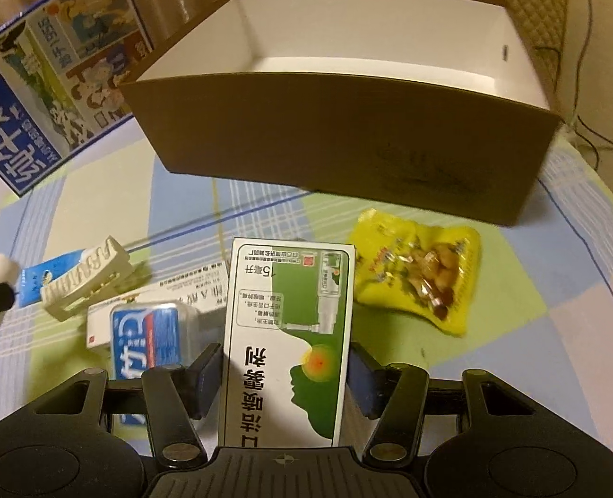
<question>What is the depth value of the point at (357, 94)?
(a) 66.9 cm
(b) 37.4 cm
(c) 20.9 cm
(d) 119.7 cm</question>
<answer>c</answer>
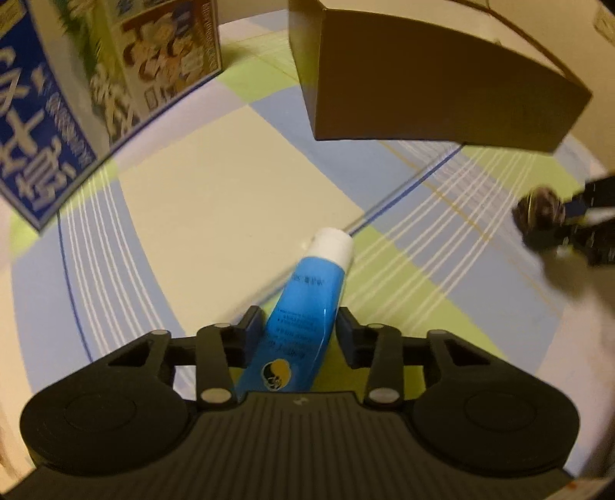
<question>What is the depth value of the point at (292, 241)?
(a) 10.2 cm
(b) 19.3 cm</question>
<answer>b</answer>
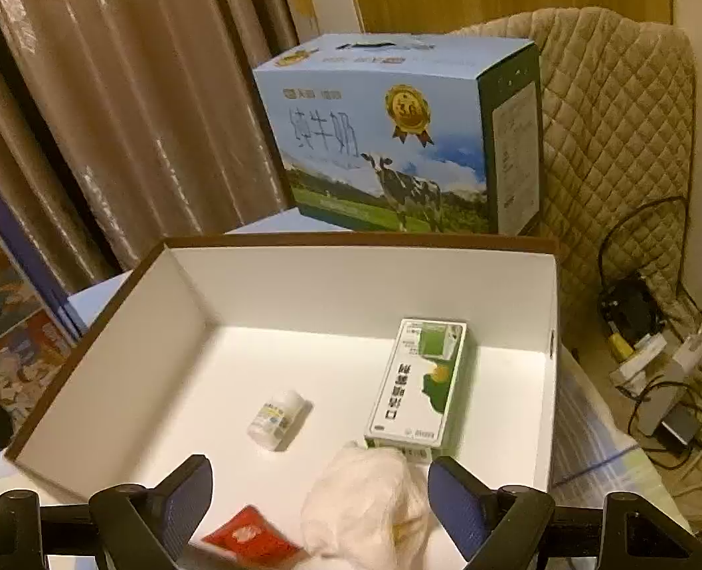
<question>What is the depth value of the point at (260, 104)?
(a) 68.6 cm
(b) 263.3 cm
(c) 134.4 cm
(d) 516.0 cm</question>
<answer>c</answer>
